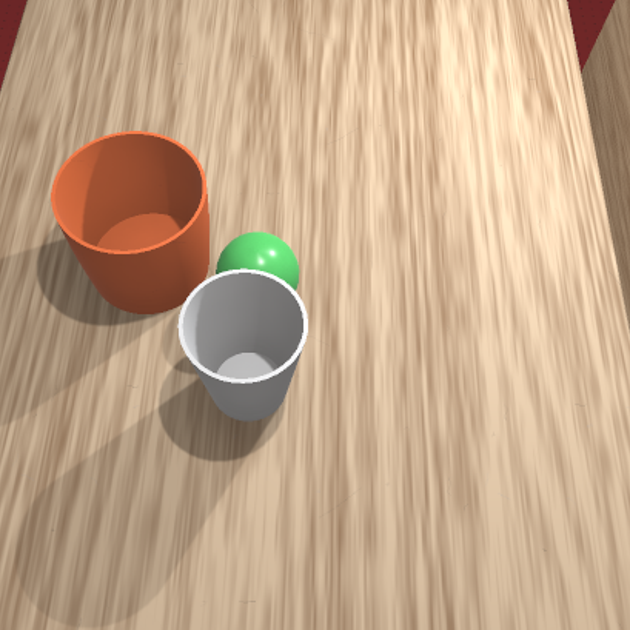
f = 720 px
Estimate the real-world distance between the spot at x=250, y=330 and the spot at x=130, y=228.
roughly 16.0 cm
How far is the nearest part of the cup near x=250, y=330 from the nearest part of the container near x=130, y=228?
roughly 4.4 cm
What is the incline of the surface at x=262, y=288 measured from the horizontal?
roughly 82°
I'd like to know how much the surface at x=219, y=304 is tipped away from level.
roughly 83°
